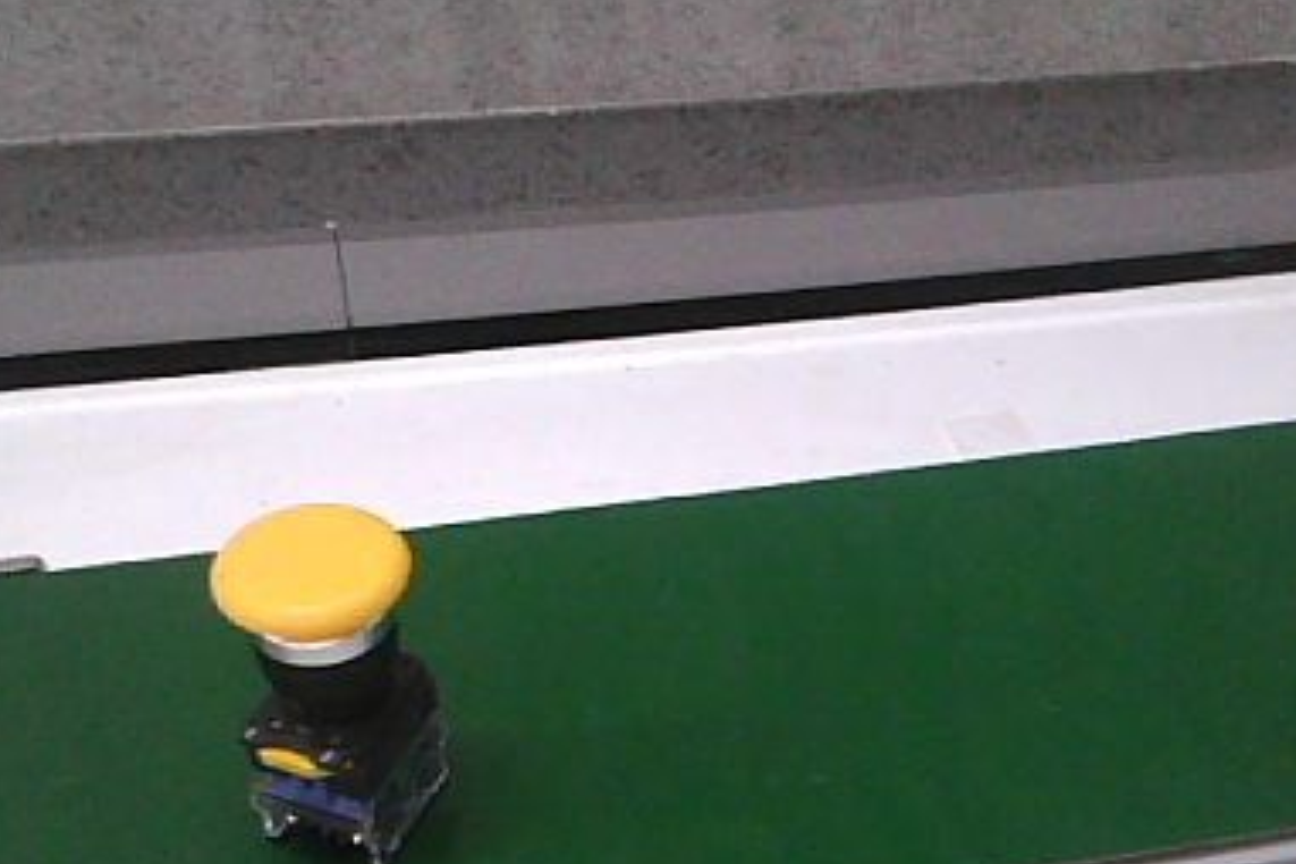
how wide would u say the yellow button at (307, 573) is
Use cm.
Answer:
I'd put it at 3.9 centimeters.
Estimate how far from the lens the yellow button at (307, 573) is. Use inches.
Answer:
It's about 13.3 inches away.
